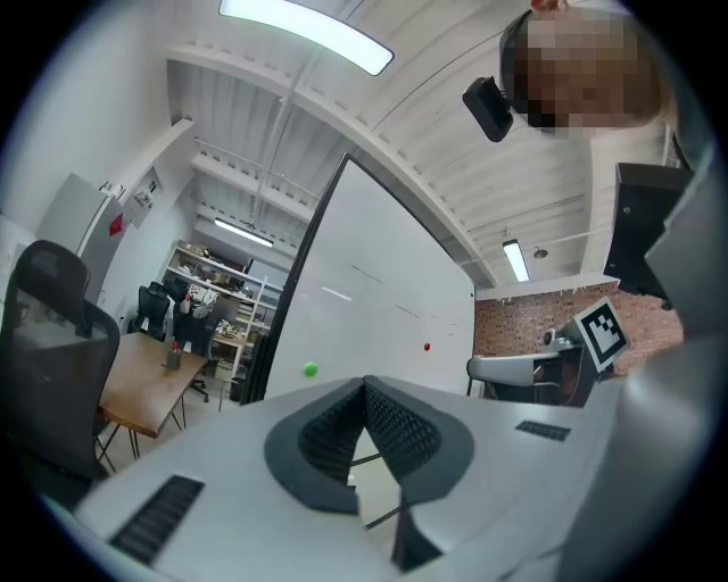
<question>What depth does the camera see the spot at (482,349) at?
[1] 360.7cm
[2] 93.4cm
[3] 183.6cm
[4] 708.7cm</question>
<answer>[1] 360.7cm</answer>
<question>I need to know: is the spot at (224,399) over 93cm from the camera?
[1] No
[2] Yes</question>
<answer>[2] Yes</answer>
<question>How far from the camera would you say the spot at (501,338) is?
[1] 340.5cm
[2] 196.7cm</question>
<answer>[1] 340.5cm</answer>
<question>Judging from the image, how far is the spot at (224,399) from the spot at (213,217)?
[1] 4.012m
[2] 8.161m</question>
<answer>[1] 4.012m</answer>
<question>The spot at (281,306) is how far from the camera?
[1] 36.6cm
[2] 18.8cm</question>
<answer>[1] 36.6cm</answer>
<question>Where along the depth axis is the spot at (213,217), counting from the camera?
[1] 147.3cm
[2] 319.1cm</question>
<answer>[2] 319.1cm</answer>
